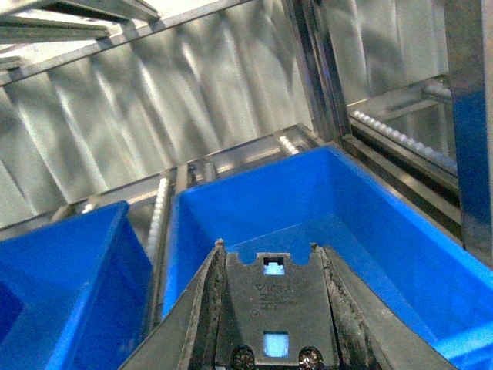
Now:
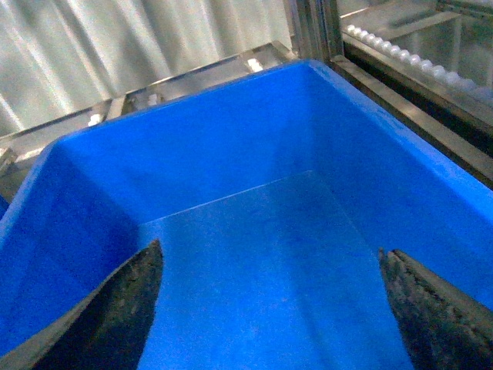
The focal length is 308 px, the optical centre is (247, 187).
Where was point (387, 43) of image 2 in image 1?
[384, 125]
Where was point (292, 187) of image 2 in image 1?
[320, 225]
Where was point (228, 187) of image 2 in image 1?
[277, 225]
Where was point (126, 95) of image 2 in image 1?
[187, 163]
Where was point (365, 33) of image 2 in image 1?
[367, 117]
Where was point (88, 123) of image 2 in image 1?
[158, 184]
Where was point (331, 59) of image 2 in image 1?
[343, 137]
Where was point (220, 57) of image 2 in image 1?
[258, 135]
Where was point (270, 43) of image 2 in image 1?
[296, 125]
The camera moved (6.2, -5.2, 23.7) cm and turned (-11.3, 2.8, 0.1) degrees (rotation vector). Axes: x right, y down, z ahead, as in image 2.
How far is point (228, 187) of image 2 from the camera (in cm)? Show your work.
In image 1: (277, 225)
Lens distortion: small
Corrected for the turn = (277, 225) rotated by (11.3, -2.8, -0.1) degrees = (262, 164)
Parallax in x = 262 - 228 = 34 px
Pixels from centre = 262 - 247 = 15 px
Depth = (focal length * move right - pixels from centre * move ahead) / parallax = (308 * 6.2 - 15 * 23.7) / 34 = (1909.6 - 355.5) / 34 = 1554.1 / 34 = 45.7 cm
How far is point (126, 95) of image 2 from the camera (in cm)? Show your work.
In image 1: (187, 163)
Lens distortion: small
Corrected for the turn = (187, 163) rotated by (11.3, -2.8, -0.1) degrees = (169, 100)
Parallax in x = 169 - 126 = 43 px
Pixels from centre = 169 - 247 = -78 px
Depth = (focal length * move right - pixels from centre * move ahead) / parallax = (308 * 6.2 - (-78) * 23.7) / 43 = (1909.6 - (-1848.6)) / 43 = 3758.2 / 43 = 87.4 cm
